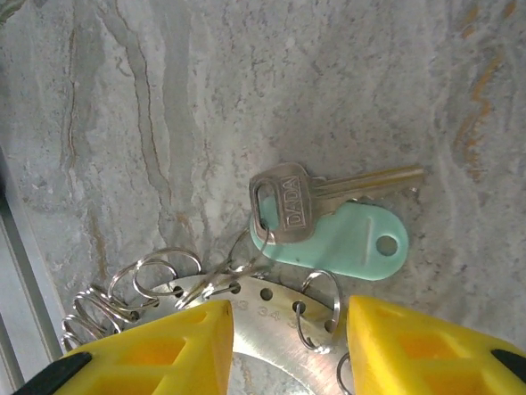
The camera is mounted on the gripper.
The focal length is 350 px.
my fingertips and the silver key at (306, 198), less than 0.06 m apart? Yes or no? yes
